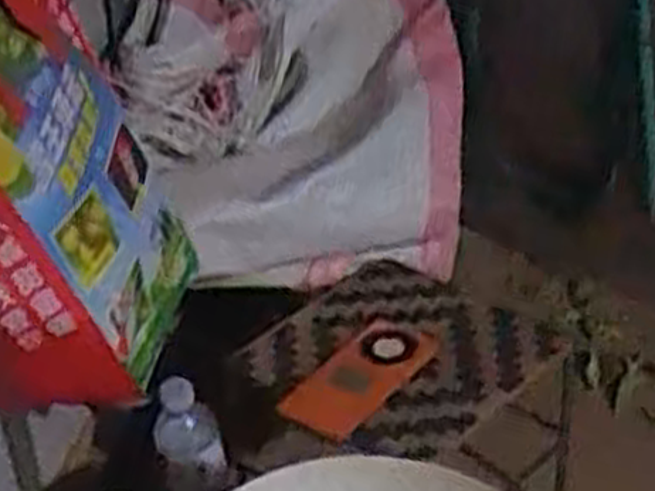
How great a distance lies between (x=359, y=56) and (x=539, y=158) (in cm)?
34.8

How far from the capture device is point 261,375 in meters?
1.007

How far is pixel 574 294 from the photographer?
146.4cm

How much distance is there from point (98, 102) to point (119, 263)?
12.8 cm

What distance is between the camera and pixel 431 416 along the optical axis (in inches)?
37.18

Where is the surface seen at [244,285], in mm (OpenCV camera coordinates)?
(-82, 40, 1110)

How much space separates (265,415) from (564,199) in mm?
641

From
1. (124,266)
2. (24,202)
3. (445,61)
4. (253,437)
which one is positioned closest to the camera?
(24,202)

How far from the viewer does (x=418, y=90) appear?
1.118 m

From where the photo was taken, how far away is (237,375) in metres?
1.016

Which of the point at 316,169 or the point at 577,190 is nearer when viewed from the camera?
the point at 316,169

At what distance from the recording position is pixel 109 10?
109.8 cm

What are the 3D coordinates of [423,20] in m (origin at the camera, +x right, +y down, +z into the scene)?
(0.101, -0.238, 1.195)

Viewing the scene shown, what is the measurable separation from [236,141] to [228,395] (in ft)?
0.825

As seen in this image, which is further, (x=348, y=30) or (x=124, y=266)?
(x=348, y=30)

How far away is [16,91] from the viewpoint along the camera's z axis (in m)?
0.793

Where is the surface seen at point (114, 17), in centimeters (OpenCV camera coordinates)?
(-20.8, -22.2, 109.8)

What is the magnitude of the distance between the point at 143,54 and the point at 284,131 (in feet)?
0.530

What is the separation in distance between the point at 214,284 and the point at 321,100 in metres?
0.289

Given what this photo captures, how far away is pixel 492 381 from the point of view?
970mm

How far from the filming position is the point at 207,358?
3.365ft

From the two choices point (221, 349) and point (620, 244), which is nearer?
point (221, 349)

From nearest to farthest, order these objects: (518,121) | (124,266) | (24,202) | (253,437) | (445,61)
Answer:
(24,202)
(124,266)
(253,437)
(445,61)
(518,121)
